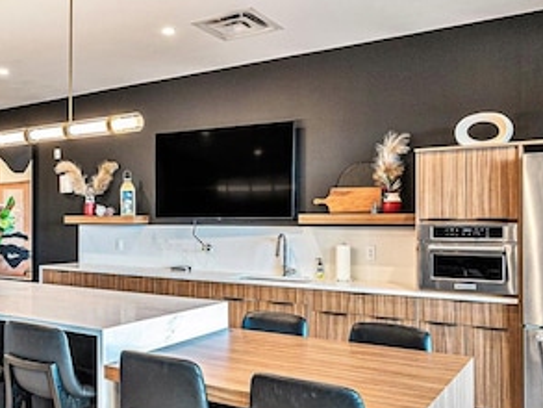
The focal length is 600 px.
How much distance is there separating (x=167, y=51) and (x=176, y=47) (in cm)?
14

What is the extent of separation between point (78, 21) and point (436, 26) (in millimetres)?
2713

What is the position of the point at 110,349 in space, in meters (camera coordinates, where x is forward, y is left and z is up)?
(2.45, 0.68, -0.61)

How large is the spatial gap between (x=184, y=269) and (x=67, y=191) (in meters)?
1.94

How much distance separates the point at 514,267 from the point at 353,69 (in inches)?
82.1

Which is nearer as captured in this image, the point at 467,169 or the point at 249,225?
the point at 467,169

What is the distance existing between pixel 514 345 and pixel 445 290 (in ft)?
1.77

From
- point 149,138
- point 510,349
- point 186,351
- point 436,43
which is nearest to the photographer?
point 186,351

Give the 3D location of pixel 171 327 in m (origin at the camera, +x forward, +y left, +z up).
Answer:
(2.80, 0.48, -0.58)

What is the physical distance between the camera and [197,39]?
4.86m

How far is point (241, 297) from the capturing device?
16.7 ft

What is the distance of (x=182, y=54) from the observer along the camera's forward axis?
17.4ft

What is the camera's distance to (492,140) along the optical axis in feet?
15.4

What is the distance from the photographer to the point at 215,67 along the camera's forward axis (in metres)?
5.86

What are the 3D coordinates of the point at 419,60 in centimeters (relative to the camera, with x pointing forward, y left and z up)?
(502, -114, 114)

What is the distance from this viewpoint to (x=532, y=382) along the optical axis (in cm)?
410

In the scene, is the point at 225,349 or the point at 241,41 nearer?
the point at 225,349

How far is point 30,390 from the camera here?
2461 mm

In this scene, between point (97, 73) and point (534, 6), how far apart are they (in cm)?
376

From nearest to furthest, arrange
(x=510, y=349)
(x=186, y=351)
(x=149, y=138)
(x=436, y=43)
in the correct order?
(x=186, y=351) < (x=510, y=349) < (x=436, y=43) < (x=149, y=138)

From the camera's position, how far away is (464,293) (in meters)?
4.39

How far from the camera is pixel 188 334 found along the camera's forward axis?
2.90 m
